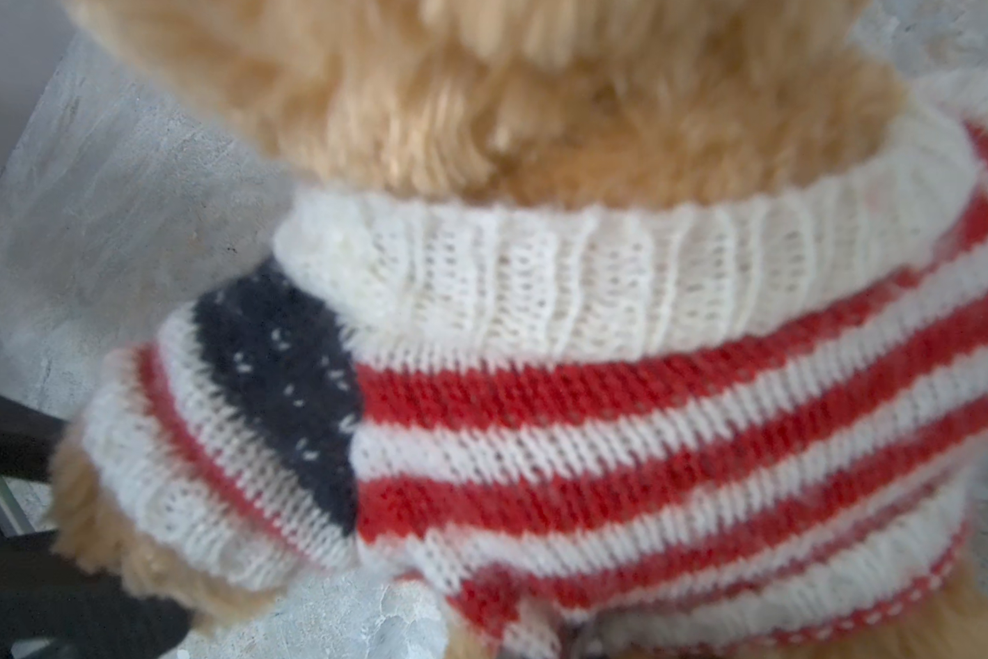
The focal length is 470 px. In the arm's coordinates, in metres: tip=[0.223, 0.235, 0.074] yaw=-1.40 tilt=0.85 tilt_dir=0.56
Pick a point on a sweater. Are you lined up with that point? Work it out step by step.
Sweater: at (693, 407)
Where the gripper would land if lowered vertically: (614, 578)
Error right in the image ≈ 0.037 m
Error up in the image ≈ 0.031 m
Image right, in the arm's axes = (cos(yaw), sin(yaw)) = (cos(-1.40), sin(-1.40)) = (0.170, -0.985)
Image up, in the arm's axes = (-sin(yaw), cos(yaw)) = (0.985, 0.170)
Move = error right × image right + error up × image up = 0.037 × (0.170, -0.985) + 0.031 × (0.985, 0.170) = (0.037, -0.031) m
New position = tip + move = (0.223, 0.235) + (0.037, -0.031) = (0.260, 0.204) m
Length of the move = √(0.037² + (-0.031)²) = 0.048 m
Lined up (within 0.02 m)? 0.048 ≥ 0.02, so no
